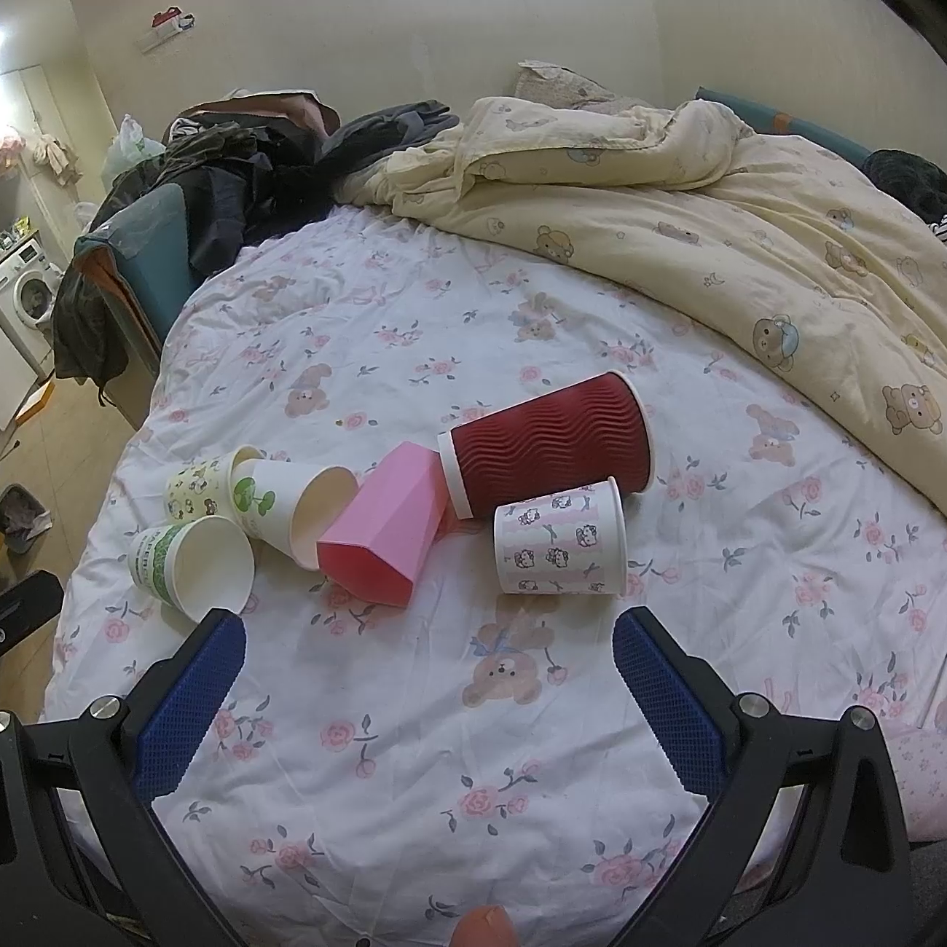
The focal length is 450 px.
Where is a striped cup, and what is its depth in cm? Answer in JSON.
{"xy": [559, 540], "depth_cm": 22.9}
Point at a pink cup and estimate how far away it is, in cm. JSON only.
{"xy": [387, 525], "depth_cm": 25.1}
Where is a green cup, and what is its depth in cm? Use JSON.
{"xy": [191, 562], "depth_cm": 25.6}
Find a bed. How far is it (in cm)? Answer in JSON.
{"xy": [373, 729], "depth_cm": 22.7}
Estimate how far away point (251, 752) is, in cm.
22.2
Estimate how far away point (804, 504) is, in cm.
24.4
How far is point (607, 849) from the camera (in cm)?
15.2
